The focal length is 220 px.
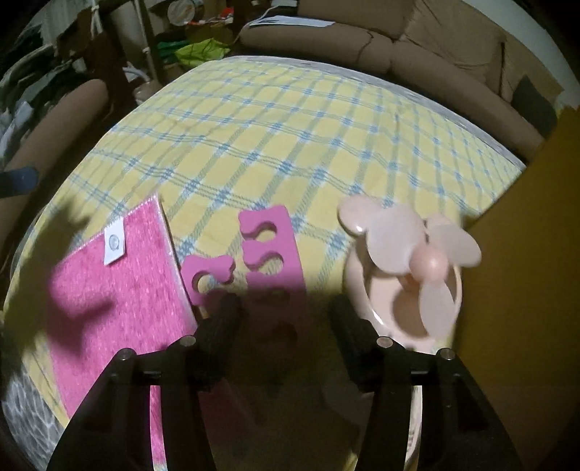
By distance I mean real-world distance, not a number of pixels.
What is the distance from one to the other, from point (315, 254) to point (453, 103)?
83.2cm

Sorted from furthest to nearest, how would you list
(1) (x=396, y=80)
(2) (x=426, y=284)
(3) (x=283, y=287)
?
(1) (x=396, y=80)
(3) (x=283, y=287)
(2) (x=426, y=284)

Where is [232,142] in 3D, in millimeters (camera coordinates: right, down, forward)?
(-46, -86, 180)

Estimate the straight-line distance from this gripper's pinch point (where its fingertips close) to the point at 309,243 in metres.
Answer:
0.038

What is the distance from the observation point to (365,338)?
76 millimetres

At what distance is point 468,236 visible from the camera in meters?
0.095

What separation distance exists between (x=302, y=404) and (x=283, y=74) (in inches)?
14.36

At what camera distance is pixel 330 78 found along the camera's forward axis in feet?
0.840

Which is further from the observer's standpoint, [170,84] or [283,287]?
[170,84]

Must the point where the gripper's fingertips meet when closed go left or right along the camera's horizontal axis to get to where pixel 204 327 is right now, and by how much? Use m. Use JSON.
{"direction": "left", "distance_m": 0.034}

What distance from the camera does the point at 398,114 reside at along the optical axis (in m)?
0.216

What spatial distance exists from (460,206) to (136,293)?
266 mm

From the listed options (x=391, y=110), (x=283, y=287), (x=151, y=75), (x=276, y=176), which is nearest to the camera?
(x=283, y=287)

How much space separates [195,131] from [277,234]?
0.148 meters

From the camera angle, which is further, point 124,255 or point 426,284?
point 124,255

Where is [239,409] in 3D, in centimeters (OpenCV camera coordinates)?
(-2.3, 8.8, 9.0)

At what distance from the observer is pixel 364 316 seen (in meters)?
0.106

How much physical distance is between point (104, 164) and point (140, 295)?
0.173 m

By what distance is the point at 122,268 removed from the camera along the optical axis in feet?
0.402

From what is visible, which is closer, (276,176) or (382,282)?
(382,282)

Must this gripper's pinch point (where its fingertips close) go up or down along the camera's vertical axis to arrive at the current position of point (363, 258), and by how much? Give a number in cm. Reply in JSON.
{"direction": "up", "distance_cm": 2.7}

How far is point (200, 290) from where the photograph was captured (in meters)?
0.121

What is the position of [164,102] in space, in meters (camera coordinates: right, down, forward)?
(-0.165, -0.189, 0.229)

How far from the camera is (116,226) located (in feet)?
0.450

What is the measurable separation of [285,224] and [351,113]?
0.536ft

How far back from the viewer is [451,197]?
0.161 metres

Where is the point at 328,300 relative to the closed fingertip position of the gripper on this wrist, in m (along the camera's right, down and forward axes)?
(0.023, -0.003, -0.010)
